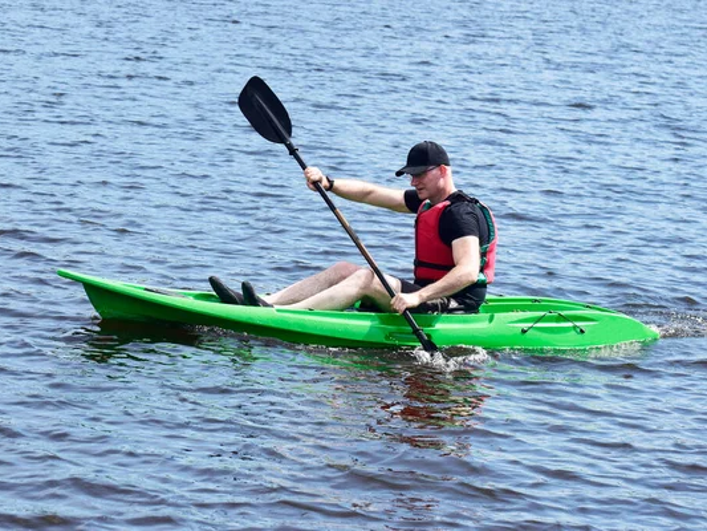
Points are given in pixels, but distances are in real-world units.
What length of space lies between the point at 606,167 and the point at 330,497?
15585 mm

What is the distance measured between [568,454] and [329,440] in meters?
1.18

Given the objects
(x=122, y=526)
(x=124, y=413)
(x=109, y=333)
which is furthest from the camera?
(x=109, y=333)

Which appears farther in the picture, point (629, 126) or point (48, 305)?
point (629, 126)

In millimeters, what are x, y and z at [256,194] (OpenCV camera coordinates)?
(-897, -657, 20572)

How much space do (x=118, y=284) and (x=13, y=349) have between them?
78 cm

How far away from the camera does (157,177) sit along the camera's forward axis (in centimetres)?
2088

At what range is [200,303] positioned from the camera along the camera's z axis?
12.7 m

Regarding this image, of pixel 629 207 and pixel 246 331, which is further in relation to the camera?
pixel 629 207

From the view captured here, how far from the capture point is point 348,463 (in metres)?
10.1

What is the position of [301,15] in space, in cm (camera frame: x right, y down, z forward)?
(-99, -479, 4255)

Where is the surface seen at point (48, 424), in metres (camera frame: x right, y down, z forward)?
(-1.41, 0.73, 10.26)

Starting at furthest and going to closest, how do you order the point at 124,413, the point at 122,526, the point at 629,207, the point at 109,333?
the point at 629,207
the point at 109,333
the point at 124,413
the point at 122,526

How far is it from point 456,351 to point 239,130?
12527 mm

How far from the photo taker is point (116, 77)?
2894 cm

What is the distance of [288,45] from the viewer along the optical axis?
35975 mm

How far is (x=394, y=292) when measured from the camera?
12.8m

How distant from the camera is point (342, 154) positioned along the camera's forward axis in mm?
23871

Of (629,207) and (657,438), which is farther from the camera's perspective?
(629,207)

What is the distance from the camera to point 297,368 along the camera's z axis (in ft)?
40.8

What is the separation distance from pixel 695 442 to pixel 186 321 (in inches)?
126

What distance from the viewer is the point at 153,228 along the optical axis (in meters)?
17.8

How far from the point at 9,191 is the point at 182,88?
33.5 feet
